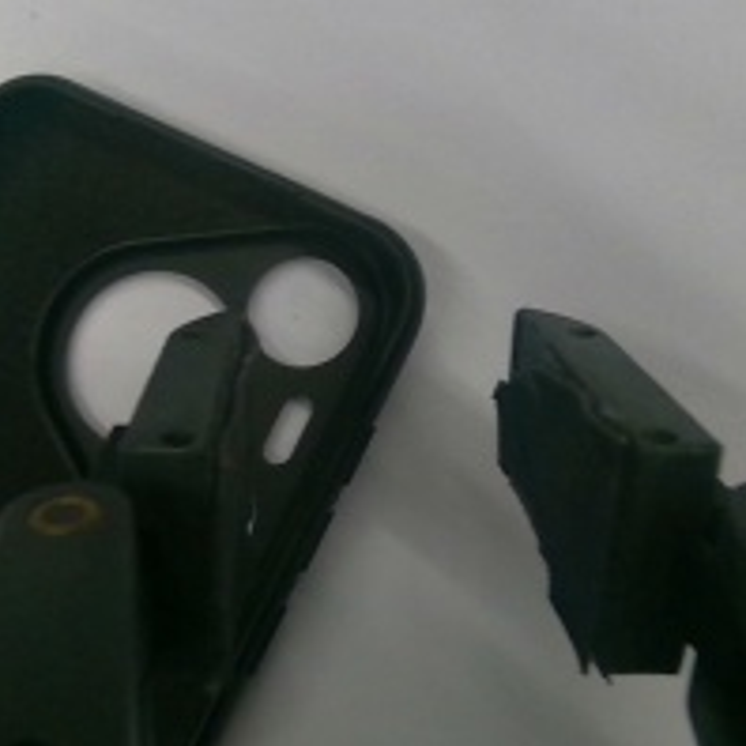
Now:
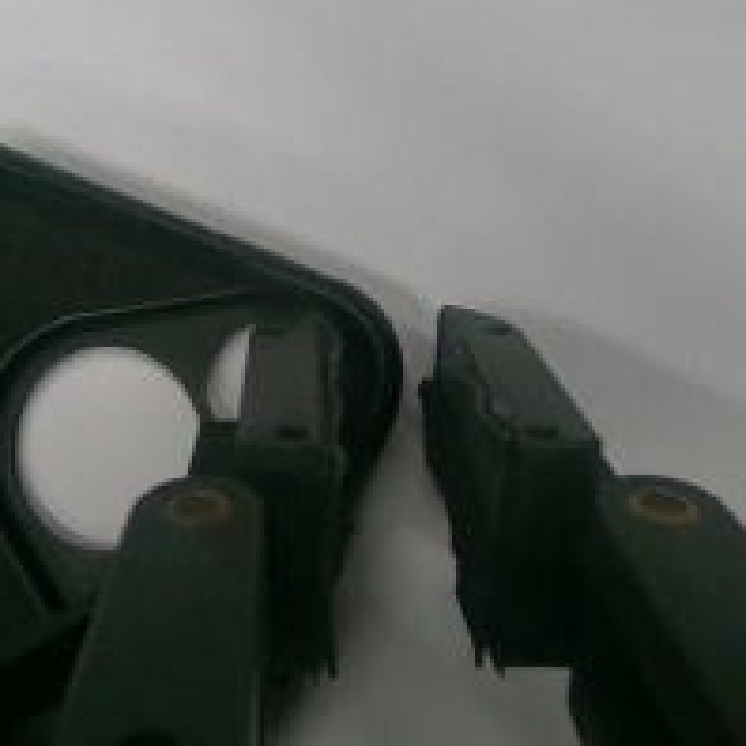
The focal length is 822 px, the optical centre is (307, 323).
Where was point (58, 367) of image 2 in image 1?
[113, 287]
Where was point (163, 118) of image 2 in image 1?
[224, 77]
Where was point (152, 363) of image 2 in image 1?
[200, 287]
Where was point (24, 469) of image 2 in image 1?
[73, 377]
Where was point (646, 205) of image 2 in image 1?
[635, 176]
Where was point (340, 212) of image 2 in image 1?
[376, 167]
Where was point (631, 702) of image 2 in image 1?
on the gripper
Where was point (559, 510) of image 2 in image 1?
on the gripper
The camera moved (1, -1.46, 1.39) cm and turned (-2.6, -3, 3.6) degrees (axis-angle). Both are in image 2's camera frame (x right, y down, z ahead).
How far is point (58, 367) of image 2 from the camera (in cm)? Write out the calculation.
Match in image 1: (113, 287)
Lens distortion: small
With the camera's turn undone = (113, 287) rotated by (2.6, 3, -3.6) degrees = (154, 261)
Shift in y = 261 - 367 = -106 px
Pixels from centre = 261 - 323 = -62 px
Depth = (focal length × move down - pixels from centre × move ahead) / shift = (822 × (-1.46) - (-62) × 1.39) / (-106) = (-1200.12 - (-86.18)) / (-106) = -1113.94 / (-106) = 10.5 cm
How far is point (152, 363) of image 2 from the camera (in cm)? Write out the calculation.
Match in image 1: (200, 287)
Lens distortion: small
With the camera's turn undone = (200, 287) rotated by (2.6, 3, -3.6) degrees = (240, 255)
Shift in y = 255 - 363 = -108 px
Pixels from centre = 255 - 323 = -68 px
Depth = (focal length × move down - pixels from centre × move ahead) / shift = (822 × (-1.46) - (-68) × 1.39) / (-108) = (-1200.12 - (-94.52)) / (-108) = -1105.6 / (-108) = 10.2 cm
